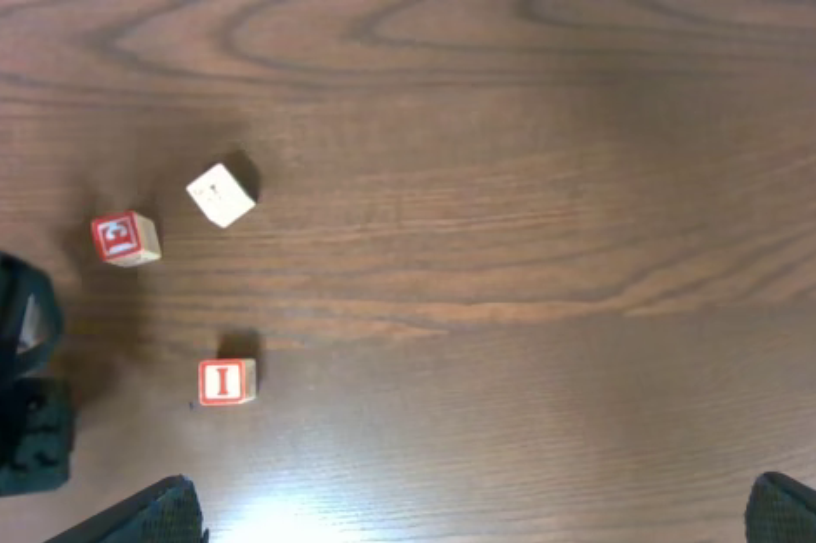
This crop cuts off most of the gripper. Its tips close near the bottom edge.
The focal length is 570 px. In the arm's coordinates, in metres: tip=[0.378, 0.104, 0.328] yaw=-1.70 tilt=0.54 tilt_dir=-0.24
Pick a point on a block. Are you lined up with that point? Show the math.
Block: at (126, 237)
Spot straight below the gripper: (438, 405)
Offset right in the picture ≈ -0.221 m
Offset up in the picture ≈ 0.117 m
Picture right, in the arm's axes = (cos(yaw), sin(yaw)) = (cos(-1.70), sin(-1.70)) = (-0.129, -0.992)
Picture up, in the arm's axes = (-sin(yaw), cos(yaw)) = (0.992, -0.129)
Move = offset right × picture right + offset up × picture up = -0.221 × (-0.129, -0.992) + 0.117 × (0.992, -0.129) = (0.145, 0.204) m
Goal = tip + move = (0.378, 0.104) + (0.145, 0.204) = (0.523, 0.308) m
Length of the move = √(0.145² + 0.204²) = 0.250 m
Lined up (within 0.02 m)? 0.250 ≥ 0.02, so no
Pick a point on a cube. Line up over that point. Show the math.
Cube: at (221, 199)
Spot straight below the gripper: (438, 405)
Offset right in the picture ≈ -0.157 m
Offset up in the picture ≈ 0.145 m
Picture right, in the arm's axes = (cos(yaw), sin(yaw)) = (cos(-1.70), sin(-1.70)) = (-0.129, -0.992)
Picture up, in the arm's axes = (-sin(yaw), cos(yaw)) = (0.992, -0.129)
Move = offset right × picture right + offset up × picture up = -0.157 × (-0.129, -0.992) + 0.145 × (0.992, -0.129) = (0.164, 0.137) m
Goal = tip + move = (0.378, 0.104) + (0.164, 0.137) = (0.542, 0.241) m
Length of the move = √(0.164² + 0.137²) = 0.214 m
Lined up to begin with (within 0.02 m)? 0.214 ≥ 0.02, so no
